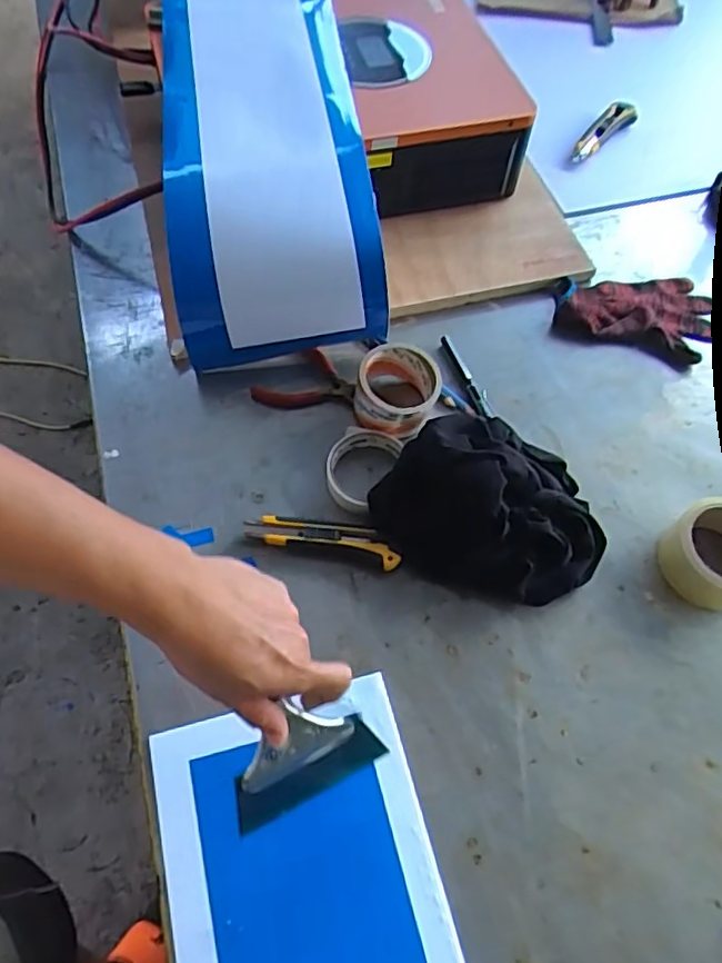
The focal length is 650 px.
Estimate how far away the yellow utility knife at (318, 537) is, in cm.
62.8
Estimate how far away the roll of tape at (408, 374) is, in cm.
68.8
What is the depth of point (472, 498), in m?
0.58
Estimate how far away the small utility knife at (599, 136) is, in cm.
94.6
